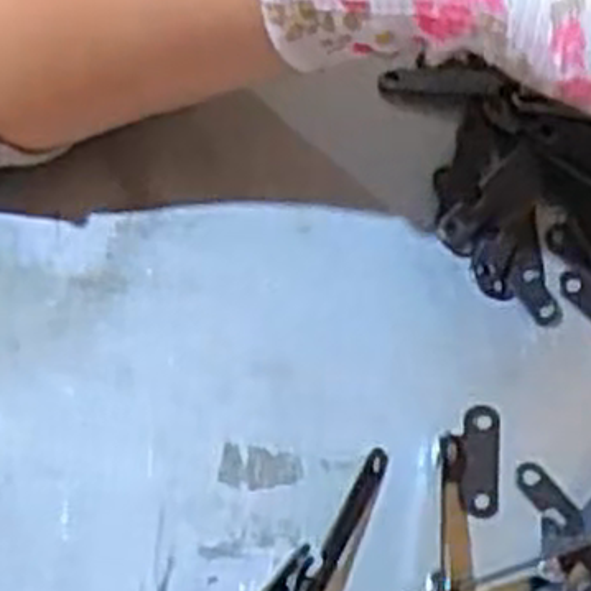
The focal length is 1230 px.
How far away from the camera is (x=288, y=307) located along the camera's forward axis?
1.072ft

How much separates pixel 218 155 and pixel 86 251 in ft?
0.149

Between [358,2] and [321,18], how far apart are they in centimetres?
1.1

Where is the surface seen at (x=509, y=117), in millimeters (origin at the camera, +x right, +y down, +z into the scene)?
(60, -50, 348)

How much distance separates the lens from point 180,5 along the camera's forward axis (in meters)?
0.268

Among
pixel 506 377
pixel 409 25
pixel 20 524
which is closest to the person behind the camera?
pixel 409 25

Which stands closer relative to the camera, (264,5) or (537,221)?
(264,5)

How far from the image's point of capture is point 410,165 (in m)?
0.346

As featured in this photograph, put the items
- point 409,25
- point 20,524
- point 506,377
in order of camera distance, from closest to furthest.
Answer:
point 409,25, point 20,524, point 506,377

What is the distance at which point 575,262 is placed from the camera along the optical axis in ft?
1.124

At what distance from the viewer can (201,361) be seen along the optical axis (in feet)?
1.044

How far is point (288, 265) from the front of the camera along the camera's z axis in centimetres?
33.1

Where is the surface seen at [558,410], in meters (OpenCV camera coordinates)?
(0.071, 0.031, 0.329)

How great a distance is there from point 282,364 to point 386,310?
0.033 meters

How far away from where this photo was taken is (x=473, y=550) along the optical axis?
0.318 meters

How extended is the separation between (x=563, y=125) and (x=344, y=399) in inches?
3.93

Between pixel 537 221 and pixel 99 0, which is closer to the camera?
pixel 99 0

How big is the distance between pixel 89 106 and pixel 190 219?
50mm

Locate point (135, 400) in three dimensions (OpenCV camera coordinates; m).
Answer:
(-0.041, 0.027, 0.313)

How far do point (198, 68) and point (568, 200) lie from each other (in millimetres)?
119

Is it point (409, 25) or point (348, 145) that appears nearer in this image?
point (409, 25)

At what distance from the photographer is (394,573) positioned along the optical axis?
312 millimetres

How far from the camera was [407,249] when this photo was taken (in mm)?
338
